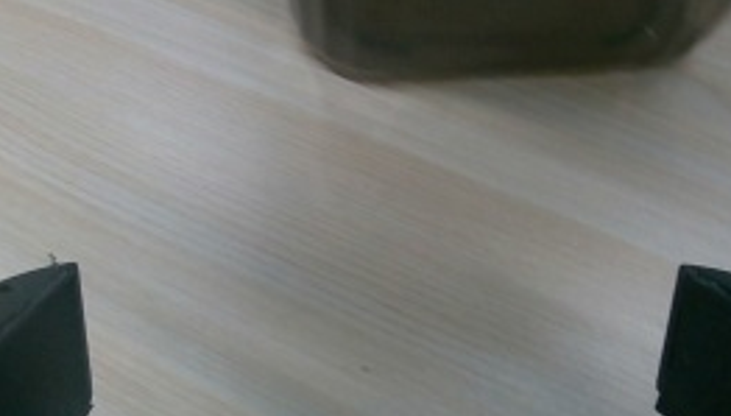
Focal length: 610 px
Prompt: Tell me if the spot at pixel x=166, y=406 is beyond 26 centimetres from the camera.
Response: Nope

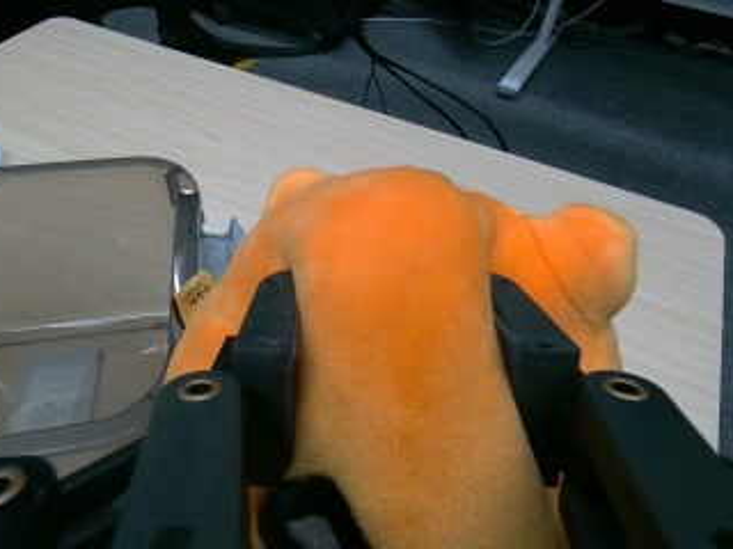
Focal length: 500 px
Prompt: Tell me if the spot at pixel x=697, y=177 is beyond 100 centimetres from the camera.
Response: Yep

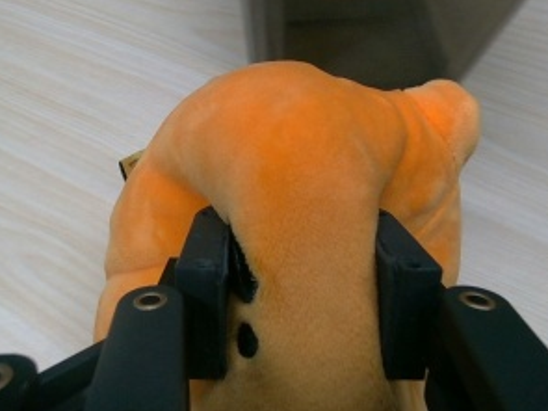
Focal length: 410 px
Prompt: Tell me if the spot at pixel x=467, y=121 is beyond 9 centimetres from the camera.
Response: Yep

